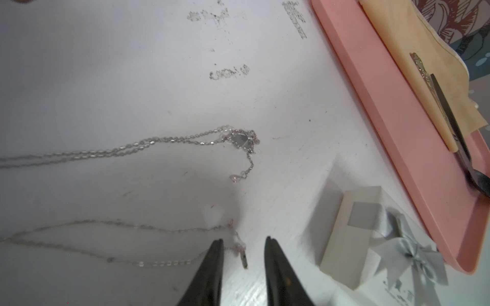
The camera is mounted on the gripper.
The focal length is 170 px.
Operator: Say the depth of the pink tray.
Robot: That's 25.7 cm.
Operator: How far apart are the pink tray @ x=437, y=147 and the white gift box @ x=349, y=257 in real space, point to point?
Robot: Estimated: 26.5 cm.
